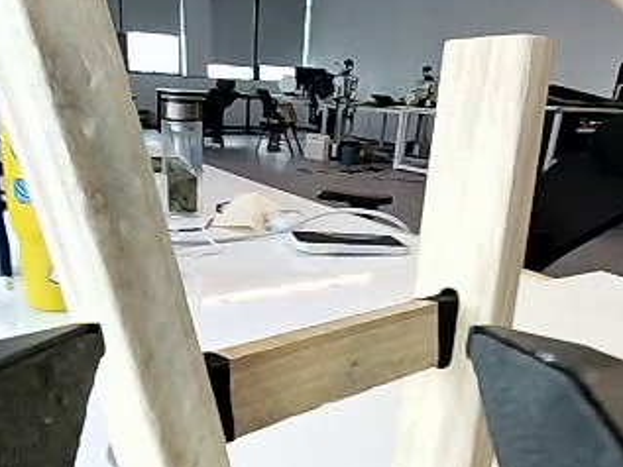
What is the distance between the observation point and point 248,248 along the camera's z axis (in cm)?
79.8

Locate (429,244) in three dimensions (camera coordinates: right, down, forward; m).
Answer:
(0.045, 0.005, 0.231)

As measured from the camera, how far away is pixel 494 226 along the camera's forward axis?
8.42 inches

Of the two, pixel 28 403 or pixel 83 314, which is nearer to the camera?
pixel 28 403

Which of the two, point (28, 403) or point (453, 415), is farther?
point (453, 415)

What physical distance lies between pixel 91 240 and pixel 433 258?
0.469ft

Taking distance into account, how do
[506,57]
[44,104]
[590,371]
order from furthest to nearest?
[506,57], [44,104], [590,371]

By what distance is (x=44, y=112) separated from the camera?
0.377ft

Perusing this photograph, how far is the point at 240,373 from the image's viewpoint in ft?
0.53

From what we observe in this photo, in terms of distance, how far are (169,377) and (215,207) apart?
3.039 ft

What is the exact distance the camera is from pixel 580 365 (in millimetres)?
72

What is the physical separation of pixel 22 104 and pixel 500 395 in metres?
0.10

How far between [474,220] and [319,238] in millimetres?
594

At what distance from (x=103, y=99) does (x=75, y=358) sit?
55mm

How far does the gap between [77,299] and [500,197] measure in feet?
0.48

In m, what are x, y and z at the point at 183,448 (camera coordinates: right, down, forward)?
(-0.030, 0.050, 0.133)

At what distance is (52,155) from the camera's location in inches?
4.66

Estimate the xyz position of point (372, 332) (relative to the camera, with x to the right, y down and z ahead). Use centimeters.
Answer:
(2.0, 3.3, 19.5)

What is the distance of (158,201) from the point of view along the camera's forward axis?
128 millimetres

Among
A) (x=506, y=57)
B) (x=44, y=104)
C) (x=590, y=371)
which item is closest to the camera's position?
(x=590, y=371)

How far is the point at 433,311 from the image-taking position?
0.21 m

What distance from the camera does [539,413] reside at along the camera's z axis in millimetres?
75
